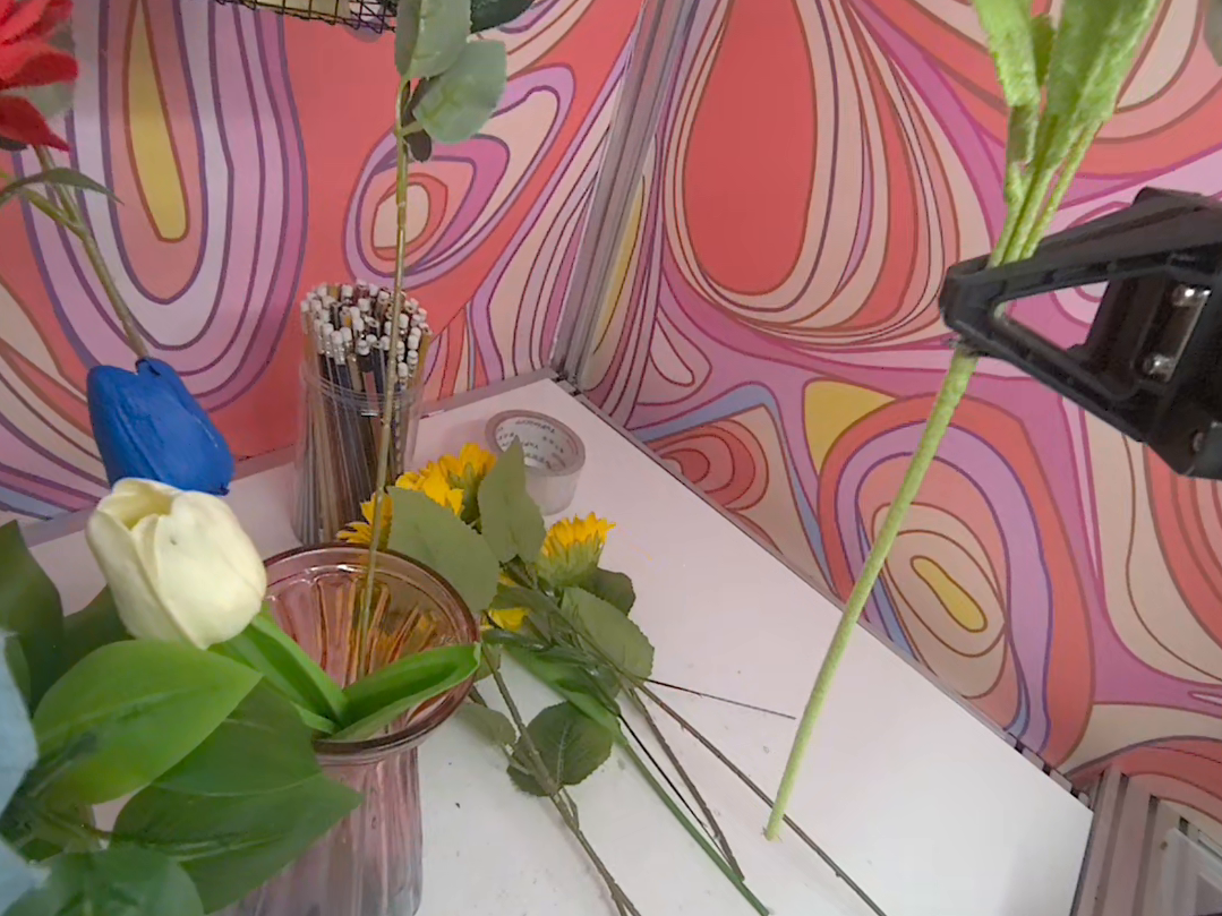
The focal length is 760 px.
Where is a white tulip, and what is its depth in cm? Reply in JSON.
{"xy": [170, 544], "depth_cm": 17.7}
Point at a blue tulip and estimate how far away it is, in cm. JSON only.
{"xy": [155, 436], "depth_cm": 22.1}
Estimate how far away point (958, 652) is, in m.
0.796
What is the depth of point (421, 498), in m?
0.504
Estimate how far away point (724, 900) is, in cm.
50.4
